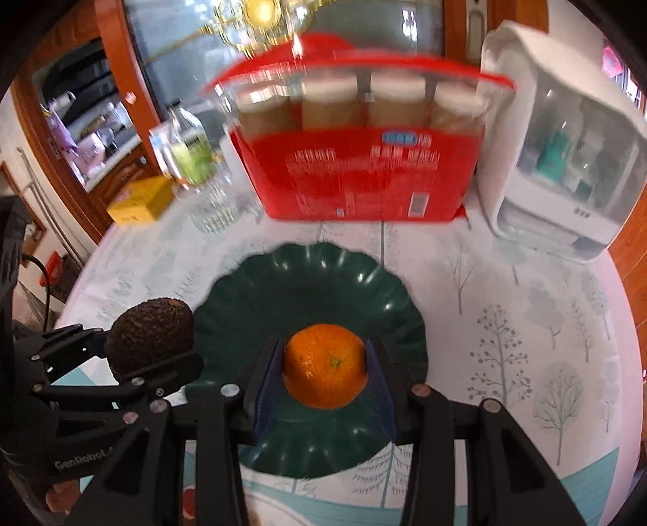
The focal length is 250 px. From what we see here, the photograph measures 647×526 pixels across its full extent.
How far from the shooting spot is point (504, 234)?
281mm

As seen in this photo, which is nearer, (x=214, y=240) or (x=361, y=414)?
(x=361, y=414)

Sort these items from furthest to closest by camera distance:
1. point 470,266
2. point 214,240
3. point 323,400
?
point 214,240 > point 470,266 > point 323,400

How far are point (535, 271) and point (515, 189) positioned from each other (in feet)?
0.404

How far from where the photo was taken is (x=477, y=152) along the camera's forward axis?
0.682 feet

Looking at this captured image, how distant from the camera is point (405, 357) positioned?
206 millimetres

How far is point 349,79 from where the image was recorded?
0.585 ft

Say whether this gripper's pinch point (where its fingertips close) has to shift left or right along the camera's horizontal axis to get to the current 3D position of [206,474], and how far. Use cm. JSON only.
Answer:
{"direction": "left", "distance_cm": 3.0}

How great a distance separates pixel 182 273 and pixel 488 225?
0.454m

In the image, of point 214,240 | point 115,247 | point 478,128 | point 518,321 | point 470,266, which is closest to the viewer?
point 478,128

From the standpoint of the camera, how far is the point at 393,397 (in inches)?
2.97

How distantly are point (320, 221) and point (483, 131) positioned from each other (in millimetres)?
243

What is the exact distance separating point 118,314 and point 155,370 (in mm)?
298

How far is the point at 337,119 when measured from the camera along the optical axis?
202mm

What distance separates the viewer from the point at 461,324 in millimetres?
231

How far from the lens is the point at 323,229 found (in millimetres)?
331

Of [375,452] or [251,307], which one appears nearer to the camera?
[375,452]

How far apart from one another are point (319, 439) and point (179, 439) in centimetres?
15.3

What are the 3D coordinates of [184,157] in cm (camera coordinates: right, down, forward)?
(-25.9, -22.4, 36.4)

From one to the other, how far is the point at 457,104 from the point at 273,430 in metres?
0.351

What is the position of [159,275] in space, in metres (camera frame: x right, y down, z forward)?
(-0.255, -0.004, 0.321)

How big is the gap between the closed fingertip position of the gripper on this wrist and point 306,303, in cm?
13.2

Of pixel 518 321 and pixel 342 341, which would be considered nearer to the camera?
pixel 342 341

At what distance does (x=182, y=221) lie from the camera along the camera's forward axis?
389 mm

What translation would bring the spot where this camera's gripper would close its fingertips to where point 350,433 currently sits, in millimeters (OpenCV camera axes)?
(21, 93, 48)

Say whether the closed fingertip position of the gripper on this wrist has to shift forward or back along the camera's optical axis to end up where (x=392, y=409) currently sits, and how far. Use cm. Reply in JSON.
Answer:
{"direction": "back", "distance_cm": 5.7}

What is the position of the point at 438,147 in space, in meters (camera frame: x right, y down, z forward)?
(0.115, -0.133, 0.205)
